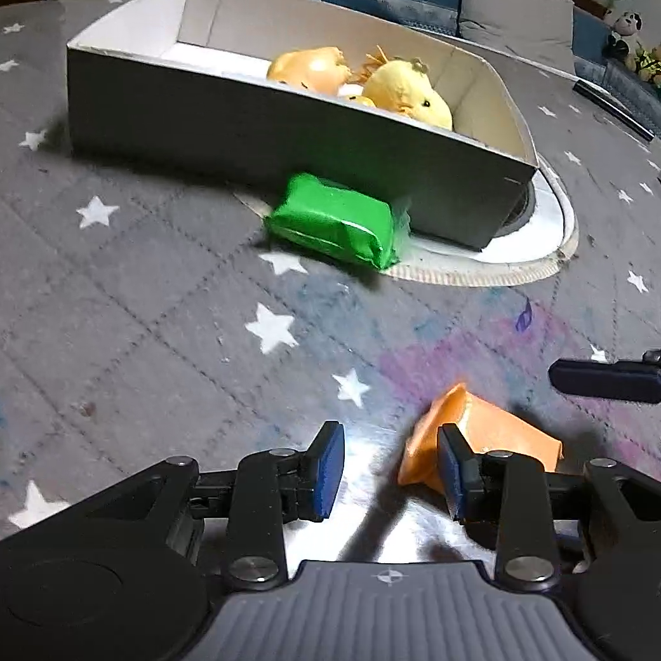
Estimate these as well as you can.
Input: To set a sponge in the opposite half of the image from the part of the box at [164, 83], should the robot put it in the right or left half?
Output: right
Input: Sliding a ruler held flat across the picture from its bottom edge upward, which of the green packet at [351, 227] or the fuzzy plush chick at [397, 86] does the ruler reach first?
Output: the green packet
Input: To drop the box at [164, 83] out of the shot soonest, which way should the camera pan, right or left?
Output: right
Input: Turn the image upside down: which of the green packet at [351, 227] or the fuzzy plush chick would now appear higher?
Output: the green packet
